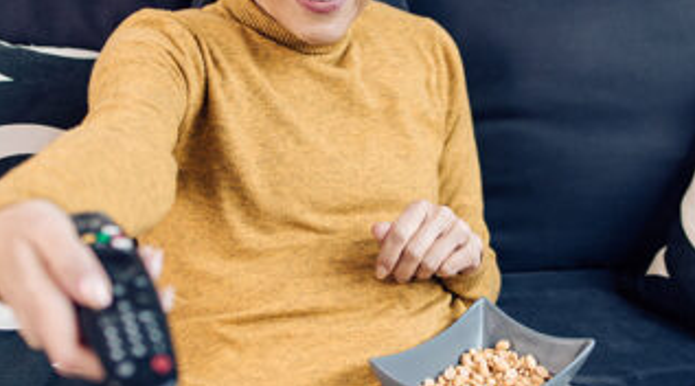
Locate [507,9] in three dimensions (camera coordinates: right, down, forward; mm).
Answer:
(268, -307, 1498)

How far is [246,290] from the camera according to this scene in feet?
3.51

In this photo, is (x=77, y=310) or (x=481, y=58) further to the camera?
(x=481, y=58)

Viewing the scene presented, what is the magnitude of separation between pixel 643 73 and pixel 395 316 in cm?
67

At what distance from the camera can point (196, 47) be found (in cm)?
109

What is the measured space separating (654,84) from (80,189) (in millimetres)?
1099

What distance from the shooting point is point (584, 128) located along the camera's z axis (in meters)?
1.51

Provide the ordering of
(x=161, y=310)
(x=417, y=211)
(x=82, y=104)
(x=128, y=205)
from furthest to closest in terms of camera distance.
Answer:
(x=82, y=104) > (x=417, y=211) > (x=128, y=205) > (x=161, y=310)

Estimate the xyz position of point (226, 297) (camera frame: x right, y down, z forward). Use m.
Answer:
(-0.14, 0.12, 1.07)

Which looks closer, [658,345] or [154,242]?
[154,242]

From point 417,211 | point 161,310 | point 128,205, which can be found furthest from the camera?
point 417,211

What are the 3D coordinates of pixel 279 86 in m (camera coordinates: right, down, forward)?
(-0.08, -0.13, 1.12)

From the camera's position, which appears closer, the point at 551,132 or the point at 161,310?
the point at 161,310

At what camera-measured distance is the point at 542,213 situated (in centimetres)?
155

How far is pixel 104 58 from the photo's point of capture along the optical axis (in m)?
1.01

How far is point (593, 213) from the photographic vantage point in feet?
5.06

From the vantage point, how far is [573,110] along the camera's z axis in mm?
1500

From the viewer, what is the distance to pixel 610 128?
4.93 ft

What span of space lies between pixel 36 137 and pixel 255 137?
0.35 metres

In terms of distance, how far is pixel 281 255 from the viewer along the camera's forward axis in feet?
3.56

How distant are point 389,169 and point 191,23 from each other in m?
0.30

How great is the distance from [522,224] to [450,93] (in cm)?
36

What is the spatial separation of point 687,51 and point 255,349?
0.91 metres
